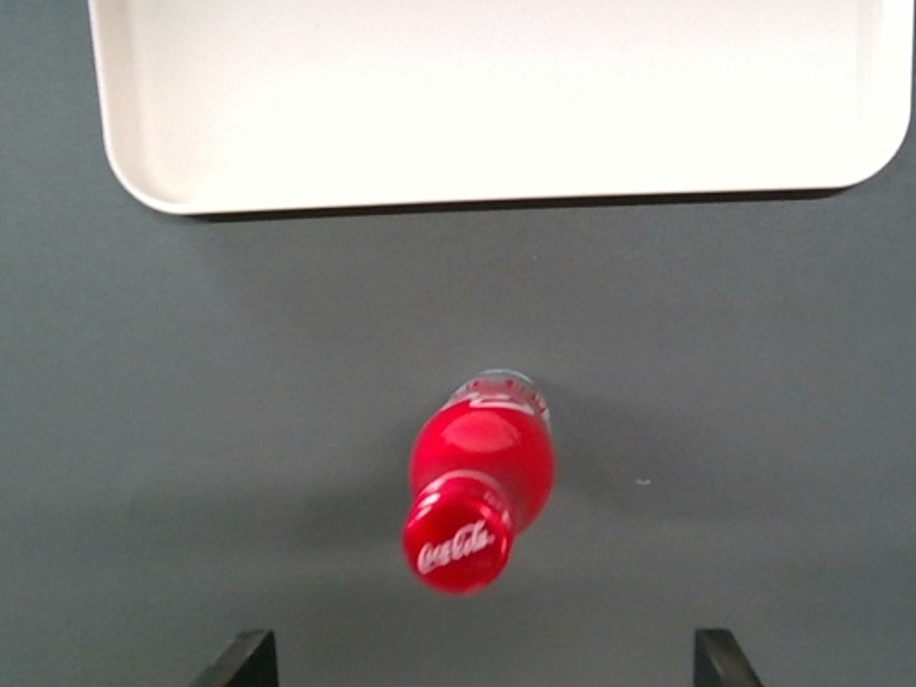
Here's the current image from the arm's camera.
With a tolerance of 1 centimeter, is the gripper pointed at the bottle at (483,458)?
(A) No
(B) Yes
A
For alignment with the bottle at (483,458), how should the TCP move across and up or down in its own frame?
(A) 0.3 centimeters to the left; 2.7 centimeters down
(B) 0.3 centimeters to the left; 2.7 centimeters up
B
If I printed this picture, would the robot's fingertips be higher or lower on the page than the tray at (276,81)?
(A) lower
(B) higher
A
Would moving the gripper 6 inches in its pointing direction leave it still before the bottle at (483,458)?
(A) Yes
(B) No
B
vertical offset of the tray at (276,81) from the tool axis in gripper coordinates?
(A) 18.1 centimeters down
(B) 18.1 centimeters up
B
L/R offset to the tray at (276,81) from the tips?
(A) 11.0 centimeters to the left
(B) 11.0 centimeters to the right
A
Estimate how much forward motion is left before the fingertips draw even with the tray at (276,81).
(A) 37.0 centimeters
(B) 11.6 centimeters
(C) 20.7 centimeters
C
